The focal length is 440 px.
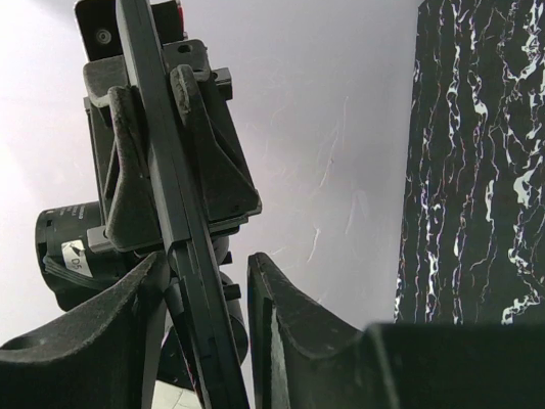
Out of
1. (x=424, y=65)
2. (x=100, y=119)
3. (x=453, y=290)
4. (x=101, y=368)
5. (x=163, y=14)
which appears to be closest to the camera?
(x=101, y=368)

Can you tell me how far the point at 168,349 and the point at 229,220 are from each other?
5.34 inches

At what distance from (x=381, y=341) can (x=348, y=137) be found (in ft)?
2.53

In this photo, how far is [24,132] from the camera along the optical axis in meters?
0.66

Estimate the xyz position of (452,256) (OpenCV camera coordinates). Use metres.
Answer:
(0.247, 0.072, 0.639)

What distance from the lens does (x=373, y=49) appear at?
31.64 inches

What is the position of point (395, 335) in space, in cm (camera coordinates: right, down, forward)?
(1.0, 1.0, 3.6)

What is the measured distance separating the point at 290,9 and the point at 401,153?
1.035ft

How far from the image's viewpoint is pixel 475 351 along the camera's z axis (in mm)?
35

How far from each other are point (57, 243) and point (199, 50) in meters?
0.14

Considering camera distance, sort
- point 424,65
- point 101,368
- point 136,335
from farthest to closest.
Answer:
point 424,65 → point 136,335 → point 101,368

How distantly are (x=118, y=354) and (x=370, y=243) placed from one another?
2.410 ft

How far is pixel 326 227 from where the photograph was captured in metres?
0.77

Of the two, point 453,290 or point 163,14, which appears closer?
point 163,14

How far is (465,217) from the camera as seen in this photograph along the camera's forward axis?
620mm

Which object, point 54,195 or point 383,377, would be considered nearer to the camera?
point 383,377

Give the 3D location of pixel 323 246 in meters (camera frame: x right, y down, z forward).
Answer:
(0.084, 0.073, 0.769)

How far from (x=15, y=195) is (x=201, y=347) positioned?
0.67 meters

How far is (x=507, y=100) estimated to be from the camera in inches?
22.57

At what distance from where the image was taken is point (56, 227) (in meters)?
0.26

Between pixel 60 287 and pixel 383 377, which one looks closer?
pixel 383 377

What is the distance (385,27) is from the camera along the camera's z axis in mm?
811

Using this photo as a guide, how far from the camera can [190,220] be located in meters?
0.12
